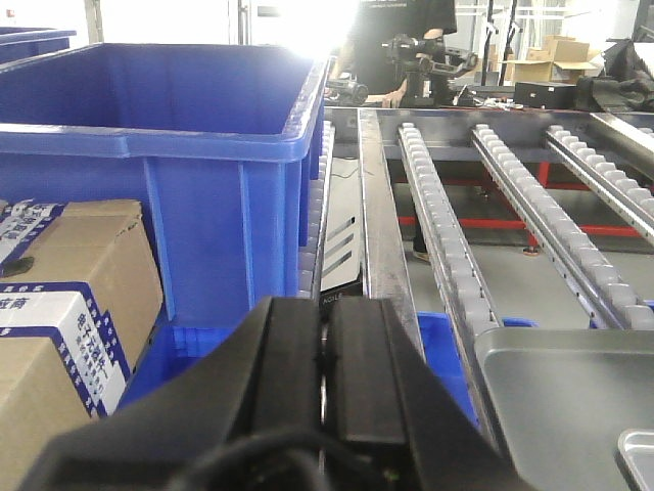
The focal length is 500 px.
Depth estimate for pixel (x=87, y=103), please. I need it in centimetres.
Roughly 69.6 cm from the viewpoint.

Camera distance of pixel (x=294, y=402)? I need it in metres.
Close to 0.073 m.

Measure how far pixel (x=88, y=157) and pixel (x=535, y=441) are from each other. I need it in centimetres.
Roughly 35.1 cm in a straight line.

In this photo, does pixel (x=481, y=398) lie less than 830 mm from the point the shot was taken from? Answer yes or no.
Yes

